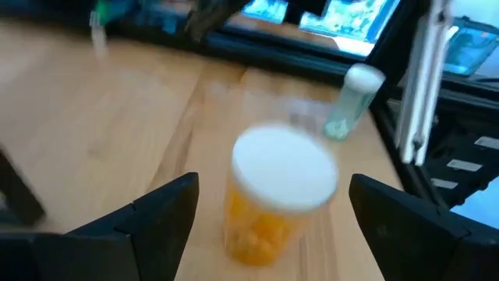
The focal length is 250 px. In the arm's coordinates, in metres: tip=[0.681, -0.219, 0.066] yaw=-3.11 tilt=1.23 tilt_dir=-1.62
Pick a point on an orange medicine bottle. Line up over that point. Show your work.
Orange medicine bottle: at (274, 198)
Where the gripper would land: (275, 186)
Gap right in the picture ≈ -0.004 m
Gap up in the picture ≈ -0.015 m
Picture right, in the arm's axes = (cos(yaw), sin(yaw)) = (cos(-3.11), sin(-3.11)) = (-1.000, -0.032)
Picture up, in the arm's axes = (-sin(yaw), cos(yaw)) = (0.032, -1.000)
Move = gap right × picture right + gap up × picture up = -0.004 × (-1.000, -0.032) + (-0.015) × (0.032, -1.000) = (0.004, 0.015) m
Target = tip + move = (0.681, -0.219) + (0.004, 0.015) = (0.685, -0.204) m
Distance to move = √(0.004² + 0.015²) = 0.016 m
Already lined up (within 0.02 m)? 0.016 < 0.02, so yes
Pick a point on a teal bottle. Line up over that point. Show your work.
Teal bottle: at (352, 101)
Where the gripper would land: (275, 186)
Gap right in the picture ≈ 0.072 m
Gap up in the picture ≈ 0.105 m
Picture right, in the arm's axes = (cos(yaw), sin(yaw)) = (cos(-3.11), sin(-3.11)) = (-1.000, -0.032)
Picture up, in the arm's axes = (-sin(yaw), cos(yaw)) = (0.032, -1.000)
Move = gap right × picture right + gap up × picture up = 0.072 × (-1.000, -0.032) + 0.105 × (0.032, -1.000) = (-0.069, -0.107) m
Target = tip + move = (0.681, -0.219) + (-0.069, -0.107) = (0.612, -0.326) m
Distance to move = √((-0.069)² + (-0.107)²) = 0.127 m
Already lined up (within 0.02 m)? 0.127 ≥ 0.02, so no
